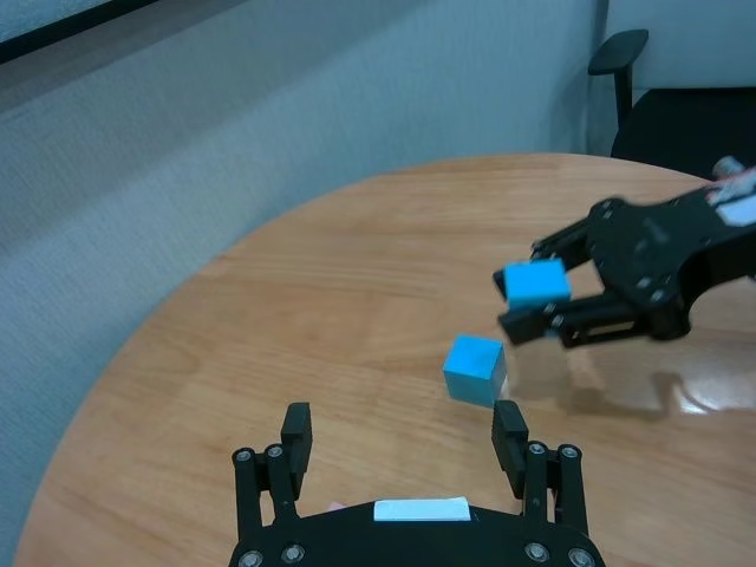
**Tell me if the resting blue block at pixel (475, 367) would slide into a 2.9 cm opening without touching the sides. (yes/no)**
No

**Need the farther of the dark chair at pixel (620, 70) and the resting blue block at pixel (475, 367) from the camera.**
The dark chair

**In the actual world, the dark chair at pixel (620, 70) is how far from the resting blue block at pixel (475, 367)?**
Around 39.3 in

